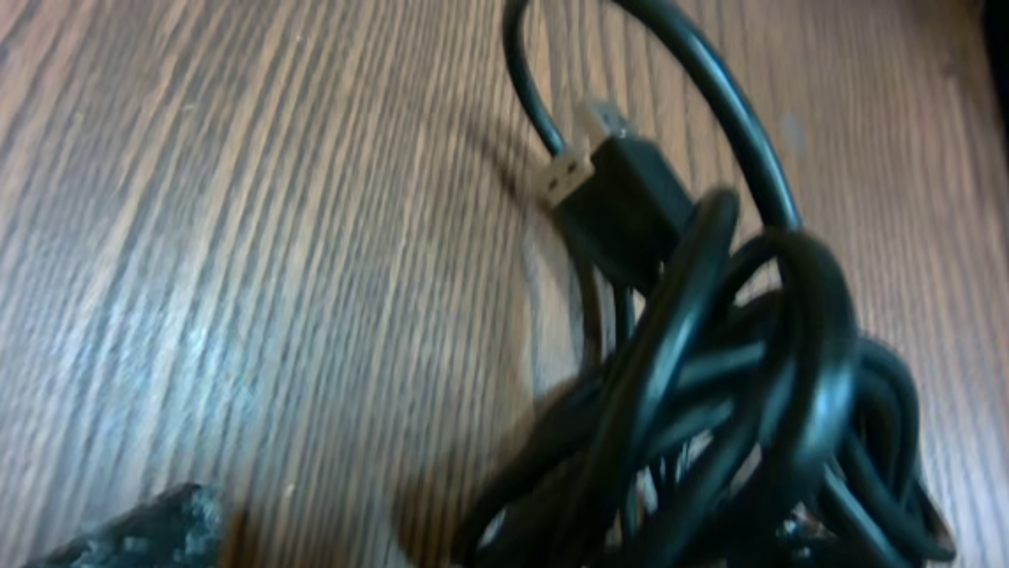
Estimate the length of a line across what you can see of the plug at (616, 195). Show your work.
True size ≈ 2.9 cm
Endpoints: (572, 245), (659, 150)
Size in the image = sqrt((659 - 572)^2 + (245 - 150)^2) = 129 px
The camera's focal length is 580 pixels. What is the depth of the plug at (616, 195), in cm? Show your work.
Depth = focal length * true size / size in the image = 580 * 2.9 / 129 = 13.0 cm
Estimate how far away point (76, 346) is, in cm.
11.7
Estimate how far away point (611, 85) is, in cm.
17.5
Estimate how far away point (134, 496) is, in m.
0.11
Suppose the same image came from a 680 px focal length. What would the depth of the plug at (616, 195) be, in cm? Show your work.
Depth = focal length * true size / size in the image = 680 * 2.9 / 129 = 15.3 cm
